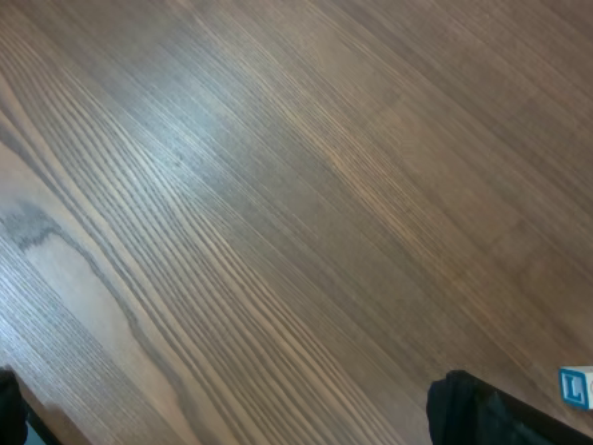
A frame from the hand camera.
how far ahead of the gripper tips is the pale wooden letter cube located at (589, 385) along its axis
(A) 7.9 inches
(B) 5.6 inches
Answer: (A)
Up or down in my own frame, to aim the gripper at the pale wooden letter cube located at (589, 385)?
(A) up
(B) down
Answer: (B)
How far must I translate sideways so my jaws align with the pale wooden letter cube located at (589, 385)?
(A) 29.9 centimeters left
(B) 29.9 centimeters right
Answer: (B)
